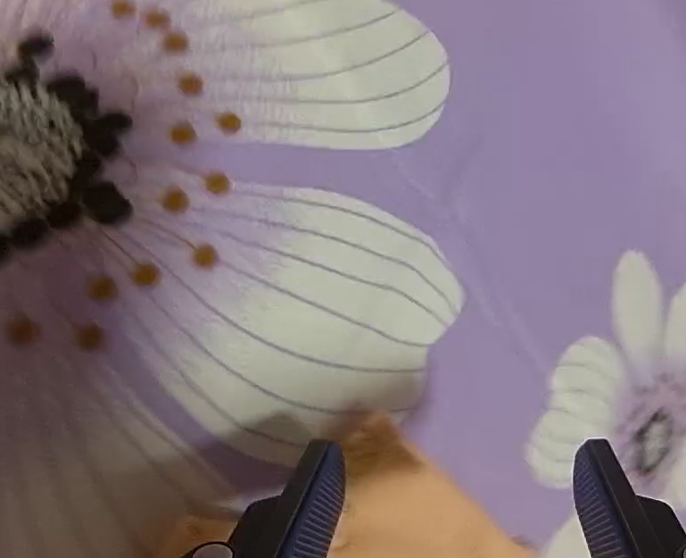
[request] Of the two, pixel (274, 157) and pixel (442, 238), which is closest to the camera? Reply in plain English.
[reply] Comparing pixel (274, 157) with pixel (442, 238), the nearer to the camera is pixel (274, 157).
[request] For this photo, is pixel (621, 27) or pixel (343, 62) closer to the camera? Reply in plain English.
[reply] From the camera's viewpoint, the closer of pixel (621, 27) and pixel (343, 62) is pixel (343, 62).
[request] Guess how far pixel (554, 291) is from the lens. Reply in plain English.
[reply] Pixel (554, 291) is at a depth of 21.2 cm.
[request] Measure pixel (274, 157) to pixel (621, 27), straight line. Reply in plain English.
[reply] The actual distance between pixel (274, 157) and pixel (621, 27) is close to 21.6 cm.
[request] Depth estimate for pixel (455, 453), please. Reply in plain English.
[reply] Pixel (455, 453) has a depth from the camera of 16.9 cm.
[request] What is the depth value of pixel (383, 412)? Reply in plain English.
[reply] Looking through the camera, pixel (383, 412) is about 15.1 cm away.
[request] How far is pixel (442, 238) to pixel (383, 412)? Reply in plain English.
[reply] Straight-line distance, pixel (442, 238) to pixel (383, 412): 5.7 cm.
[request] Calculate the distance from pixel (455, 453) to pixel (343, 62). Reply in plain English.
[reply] Going straight from pixel (455, 453) to pixel (343, 62) covers 12.5 cm.
